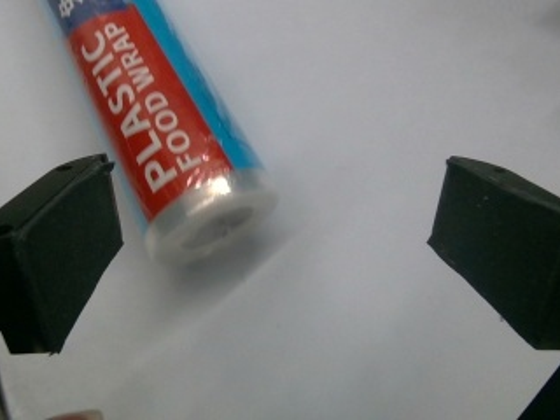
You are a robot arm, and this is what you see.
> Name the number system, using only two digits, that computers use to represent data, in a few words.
The binary system
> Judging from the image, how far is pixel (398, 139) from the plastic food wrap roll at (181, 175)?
~14.1 cm
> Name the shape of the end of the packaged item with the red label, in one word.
Round
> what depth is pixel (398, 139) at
~22.6 cm
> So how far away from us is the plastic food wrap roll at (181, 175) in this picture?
~13.7 cm
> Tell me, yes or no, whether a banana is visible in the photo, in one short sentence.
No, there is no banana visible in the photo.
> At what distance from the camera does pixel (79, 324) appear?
~16.4 cm
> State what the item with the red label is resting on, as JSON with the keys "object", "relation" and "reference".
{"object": "item with the red label", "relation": "on", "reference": "white surface"}
